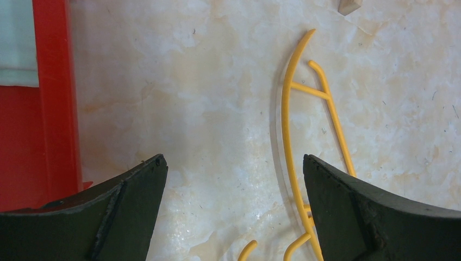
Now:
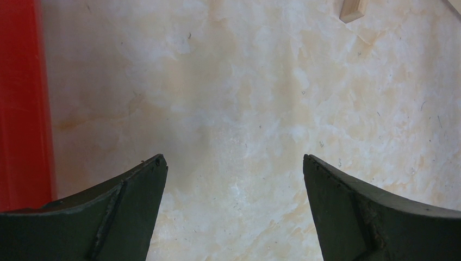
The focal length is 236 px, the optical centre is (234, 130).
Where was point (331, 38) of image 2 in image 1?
[330, 30]
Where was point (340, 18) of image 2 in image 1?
[339, 10]
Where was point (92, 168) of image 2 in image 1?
[110, 146]
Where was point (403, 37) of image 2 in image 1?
[407, 27]
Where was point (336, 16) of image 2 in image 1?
[335, 9]
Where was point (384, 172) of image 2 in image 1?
[392, 161]
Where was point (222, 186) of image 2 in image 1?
[226, 166]
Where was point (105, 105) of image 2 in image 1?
[121, 91]
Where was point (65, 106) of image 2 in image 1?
[89, 92]
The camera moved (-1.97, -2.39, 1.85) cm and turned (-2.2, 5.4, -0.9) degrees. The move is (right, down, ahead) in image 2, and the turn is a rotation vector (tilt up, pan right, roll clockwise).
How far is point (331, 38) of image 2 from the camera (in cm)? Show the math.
Match in image 1: (330, 30)
Lens distortion: small
Corrected for the turn = (330, 30) rotated by (2.2, -5.4, 0.9) degrees = (308, 24)
Disparity in x = 308 − 331 = -23 px
Pixels from centre = 308 − 234 = 74 px
Depth = (focal length × move right − pixels from centre × move ahead) / disparity = (236 × (-1.97) − 74 × 1.85) / (-23) = (-464.92 − 136.9) / (-23) = -601.82 / (-23) = 26.2 cm
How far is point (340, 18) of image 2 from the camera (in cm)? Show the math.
Match in image 1: (339, 10)
Lens distortion: small
Corrected for the turn = (339, 10) rotated by (2.2, -5.4, 0.9) degrees = (317, 5)
Disparity in x = 317 − 340 = -23 px
Pixels from centre = 317 − 234 = 83 px
Depth = (focal length × move right − pixels from centre × move ahead) / disparity = (236 × (-1.97) − 83 × 1.85) / (-23) = (-464.92 − 153.55) / (-23) = -618.47 / (-23) = 26.9 cm
